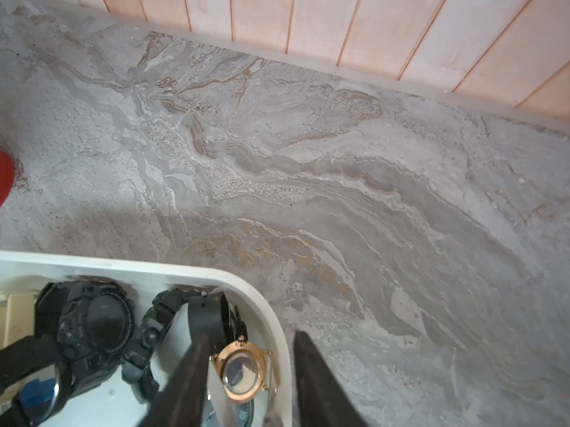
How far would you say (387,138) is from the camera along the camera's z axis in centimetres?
26.9

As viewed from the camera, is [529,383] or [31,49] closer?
[529,383]

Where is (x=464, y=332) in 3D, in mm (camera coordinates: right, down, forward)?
(140, 88, 212)

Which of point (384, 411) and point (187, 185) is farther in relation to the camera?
point (187, 185)

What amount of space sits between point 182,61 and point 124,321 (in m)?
0.28

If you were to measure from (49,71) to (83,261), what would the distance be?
280 mm

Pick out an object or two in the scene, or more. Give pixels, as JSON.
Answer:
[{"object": "box", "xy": [147, 266]}]

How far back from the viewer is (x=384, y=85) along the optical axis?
0.972ft

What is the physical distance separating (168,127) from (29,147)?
0.492ft

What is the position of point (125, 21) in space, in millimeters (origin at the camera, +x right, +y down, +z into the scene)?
(-217, -244, 296)

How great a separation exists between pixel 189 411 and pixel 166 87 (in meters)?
0.30

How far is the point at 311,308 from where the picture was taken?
20.3 centimetres

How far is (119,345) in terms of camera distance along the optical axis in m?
0.15

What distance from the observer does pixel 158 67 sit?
273 millimetres

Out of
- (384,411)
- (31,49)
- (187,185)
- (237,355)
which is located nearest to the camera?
(237,355)

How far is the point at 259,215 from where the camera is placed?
0.736 feet

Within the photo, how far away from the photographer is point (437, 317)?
213 millimetres

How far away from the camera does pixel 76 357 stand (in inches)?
5.04
